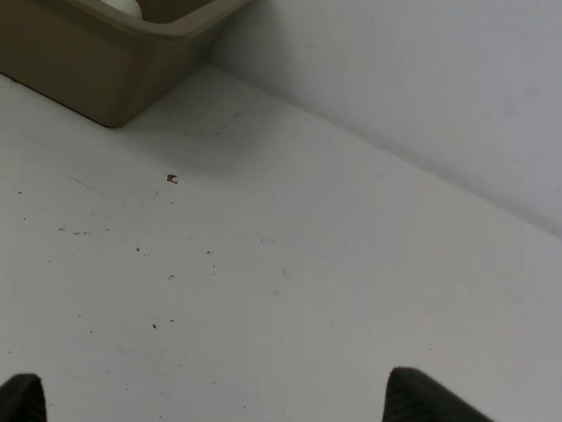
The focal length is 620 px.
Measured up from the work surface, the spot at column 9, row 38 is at 0.035m.
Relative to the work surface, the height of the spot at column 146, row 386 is 0.000m.
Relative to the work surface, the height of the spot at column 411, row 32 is 0.098m.
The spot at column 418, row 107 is 0.044m above the work surface.
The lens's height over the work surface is 0.231m.
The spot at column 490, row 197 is 0.000m above the work surface.
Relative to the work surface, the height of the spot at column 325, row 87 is 0.025m.
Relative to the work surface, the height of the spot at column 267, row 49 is 0.034m.
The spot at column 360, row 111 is 0.019m above the work surface.
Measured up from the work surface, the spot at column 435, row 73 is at 0.077m.
